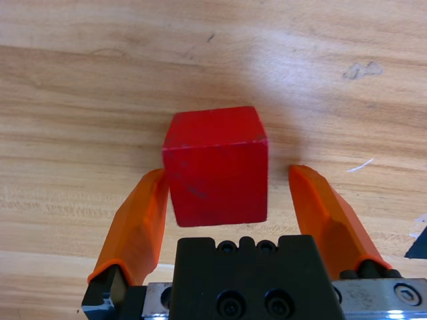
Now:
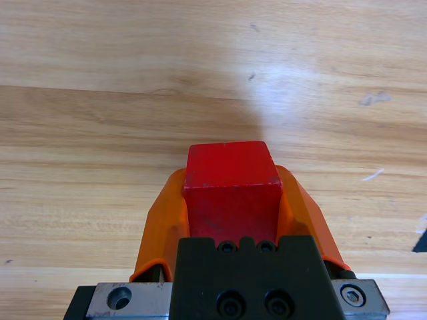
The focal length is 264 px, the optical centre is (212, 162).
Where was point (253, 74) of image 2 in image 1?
[213, 34]
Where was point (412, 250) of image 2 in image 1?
[404, 255]
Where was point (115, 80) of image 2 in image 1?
[48, 35]
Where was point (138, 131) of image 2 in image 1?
[81, 99]
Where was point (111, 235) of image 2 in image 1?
[62, 219]
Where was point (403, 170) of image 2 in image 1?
[397, 161]
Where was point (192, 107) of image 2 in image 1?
[142, 73]
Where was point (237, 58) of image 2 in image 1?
[193, 12]
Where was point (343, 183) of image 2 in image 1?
[324, 173]
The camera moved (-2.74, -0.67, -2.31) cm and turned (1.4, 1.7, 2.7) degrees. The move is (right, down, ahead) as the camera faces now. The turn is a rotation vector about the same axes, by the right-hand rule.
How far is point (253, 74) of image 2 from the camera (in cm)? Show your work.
Match in image 1: (213, 34)
Lens distortion: small
Without the rotation = (213, 34) rotated by (-1.4, -1.7, -2.7) degrees = (199, 42)
Shift in x = 199 - 253 = -54 px
Pixels from centre = 199 - 212 = -13 px
Depth = (focal length * move right - pixels from centre * move ahead) / shift = (264 * (-2.74) - (-13) * (-2.31)) / (-54) = (-723.36 - 30.03) / (-54) = -753.39 / (-54) = 14.0 cm
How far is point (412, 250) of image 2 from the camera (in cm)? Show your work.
Match in image 1: (404, 255)
Lens distortion: small
Without the rotation = (404, 255) rotated by (-1.4, -1.7, -2.7) degrees = (398, 251)
Shift in x = 398 - 412 = -14 px
Pixels from centre = 398 - 212 = 186 px
Depth = (focal length * move right - pixels from centre * move ahead) / shift = (264 * (-2.74) - 186 * (-2.31)) / (-14) = (-723.36 - (-429.66)) / (-14) = -293.7 / (-14) = 21.0 cm
